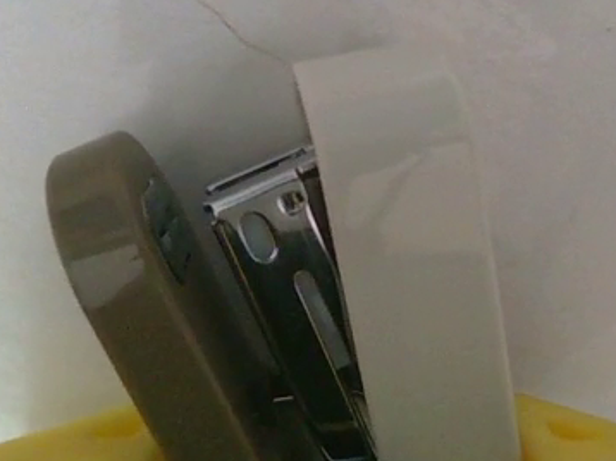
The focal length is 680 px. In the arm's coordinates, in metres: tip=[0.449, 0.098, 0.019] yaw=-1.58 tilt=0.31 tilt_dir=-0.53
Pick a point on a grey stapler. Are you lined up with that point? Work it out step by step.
Grey stapler: pixel (207, 356)
Spot straight below the gripper: (341, 424)
Error right in the picture ≈ -0.017 m
Error up in the picture ≈ 0.022 m
Picture right, in the arm's axes = (cos(yaw), sin(yaw)) = (cos(-1.58), sin(-1.58)) = (-0.009, -1.000)
Picture up, in the arm's axes = (-sin(yaw), cos(yaw)) = (1.000, -0.009)
Move = error right × picture right + error up × picture up = -0.017 × (-0.009, -1.000) + 0.022 × (1.000, -0.009) = (0.022, 0.017) m
Goal = tip + move = (0.449, 0.098) + (0.022, 0.017) = (0.471, 0.115) m
Length of the move = √(0.022² + 0.017²) = 0.028 m
Lined up (within 0.02 m)? 0.028 ≥ 0.02, so no
